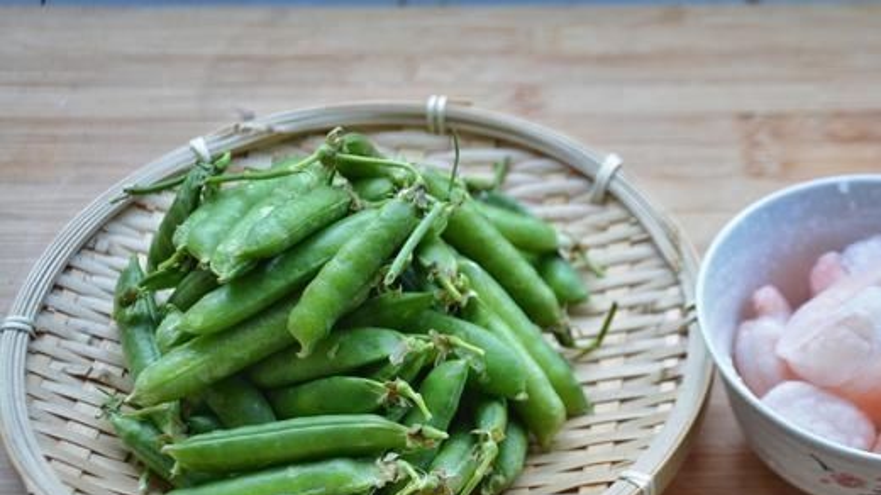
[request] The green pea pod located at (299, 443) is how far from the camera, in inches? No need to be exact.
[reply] approximately 18 in
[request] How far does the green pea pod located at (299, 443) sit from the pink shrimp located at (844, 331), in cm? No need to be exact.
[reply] approximately 15 cm
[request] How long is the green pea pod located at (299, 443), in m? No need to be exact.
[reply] approximately 0.08 m
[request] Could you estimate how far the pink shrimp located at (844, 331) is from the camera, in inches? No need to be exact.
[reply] approximately 19 in
